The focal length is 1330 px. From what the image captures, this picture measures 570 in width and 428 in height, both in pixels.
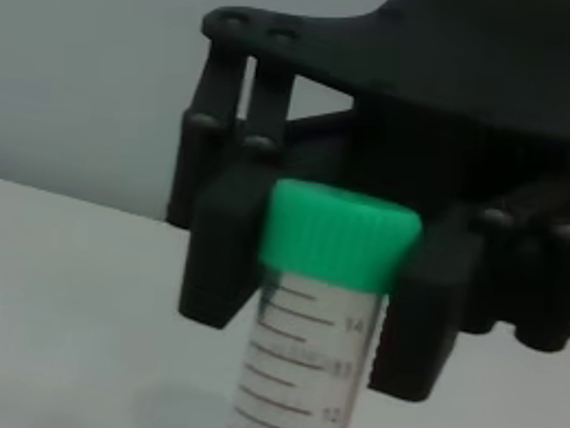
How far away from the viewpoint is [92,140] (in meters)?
0.834

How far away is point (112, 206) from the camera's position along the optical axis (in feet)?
2.780

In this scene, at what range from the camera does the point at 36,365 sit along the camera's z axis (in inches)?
24.02

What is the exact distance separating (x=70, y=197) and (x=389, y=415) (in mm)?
285

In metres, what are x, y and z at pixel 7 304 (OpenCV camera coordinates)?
(-0.139, 0.046, 0.658)

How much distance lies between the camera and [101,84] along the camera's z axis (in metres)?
0.822

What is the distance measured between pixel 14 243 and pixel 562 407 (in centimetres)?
30.6

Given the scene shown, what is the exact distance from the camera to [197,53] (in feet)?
2.670

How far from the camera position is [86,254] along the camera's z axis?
74.3cm

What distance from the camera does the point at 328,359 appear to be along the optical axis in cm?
24.8

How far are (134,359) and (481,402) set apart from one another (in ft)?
0.606

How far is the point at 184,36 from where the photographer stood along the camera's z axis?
2.660ft

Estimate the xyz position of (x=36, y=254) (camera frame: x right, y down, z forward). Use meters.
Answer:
(-0.137, 0.023, 0.724)

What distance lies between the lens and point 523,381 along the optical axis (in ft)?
2.439

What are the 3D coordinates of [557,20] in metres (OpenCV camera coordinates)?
(0.062, -0.045, 0.317)
